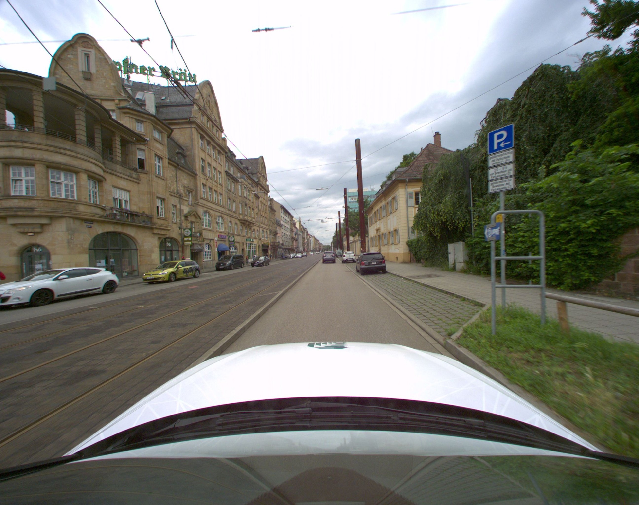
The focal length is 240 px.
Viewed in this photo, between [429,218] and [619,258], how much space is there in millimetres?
7230

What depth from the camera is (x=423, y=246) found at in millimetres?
16482

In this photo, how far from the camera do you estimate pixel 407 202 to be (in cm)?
2162

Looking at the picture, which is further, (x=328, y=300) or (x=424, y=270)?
(x=424, y=270)

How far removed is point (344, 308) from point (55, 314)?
8.04 meters

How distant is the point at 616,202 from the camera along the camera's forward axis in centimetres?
570

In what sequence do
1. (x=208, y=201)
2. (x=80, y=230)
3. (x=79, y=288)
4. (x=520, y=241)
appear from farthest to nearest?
(x=208, y=201), (x=80, y=230), (x=79, y=288), (x=520, y=241)

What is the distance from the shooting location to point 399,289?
886 centimetres

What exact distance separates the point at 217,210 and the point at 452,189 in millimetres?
33145

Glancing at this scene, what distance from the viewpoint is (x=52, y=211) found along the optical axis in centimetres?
1443

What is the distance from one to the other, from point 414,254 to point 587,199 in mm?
14536

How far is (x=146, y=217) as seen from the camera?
21500 mm

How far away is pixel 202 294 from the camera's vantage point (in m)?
8.95

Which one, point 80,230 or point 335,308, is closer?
point 335,308

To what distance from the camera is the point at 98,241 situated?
20608 mm

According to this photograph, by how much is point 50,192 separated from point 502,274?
2466cm

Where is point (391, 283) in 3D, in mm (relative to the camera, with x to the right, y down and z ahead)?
(2945, 1394, 10447)

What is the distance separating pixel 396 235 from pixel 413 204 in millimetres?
3786

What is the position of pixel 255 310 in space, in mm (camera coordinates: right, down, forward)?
(-1702, 1435, 5901)

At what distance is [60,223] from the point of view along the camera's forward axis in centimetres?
1488

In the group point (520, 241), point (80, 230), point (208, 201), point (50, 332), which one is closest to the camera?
point (50, 332)

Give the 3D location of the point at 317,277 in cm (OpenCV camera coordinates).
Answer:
(-40, 158, 1469)
